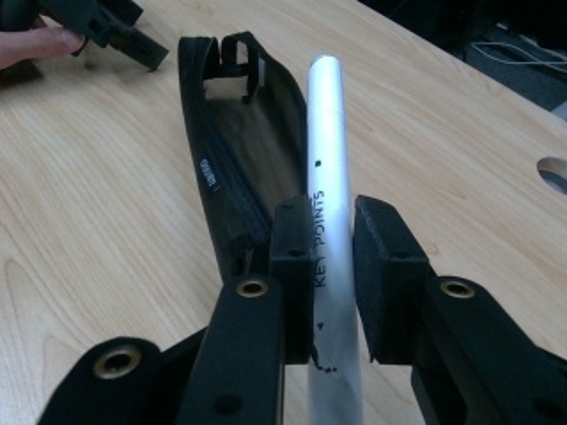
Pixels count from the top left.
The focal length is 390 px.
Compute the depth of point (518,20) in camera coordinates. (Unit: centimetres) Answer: 187.8cm
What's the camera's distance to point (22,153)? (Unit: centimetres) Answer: 28.5cm
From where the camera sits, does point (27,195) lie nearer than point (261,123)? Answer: yes
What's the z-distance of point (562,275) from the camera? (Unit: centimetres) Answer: 26.6cm
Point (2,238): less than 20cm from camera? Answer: no
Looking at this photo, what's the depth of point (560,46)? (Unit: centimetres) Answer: 179.2cm
